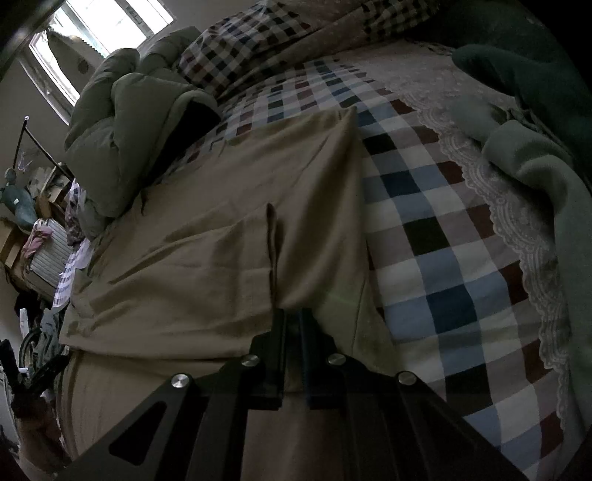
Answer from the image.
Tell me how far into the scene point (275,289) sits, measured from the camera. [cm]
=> 13.0cm
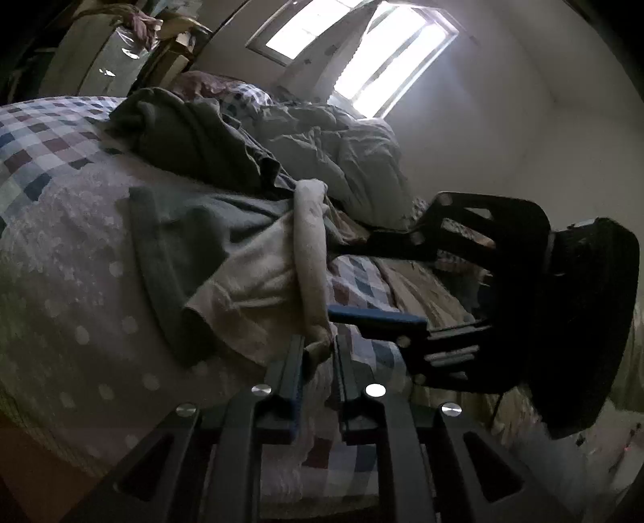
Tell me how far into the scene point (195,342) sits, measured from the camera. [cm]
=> 11.8cm
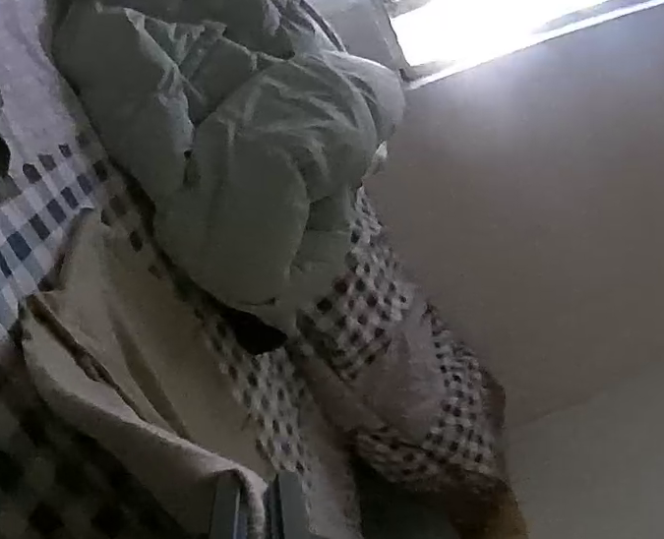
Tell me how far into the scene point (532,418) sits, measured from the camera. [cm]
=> 196.9cm
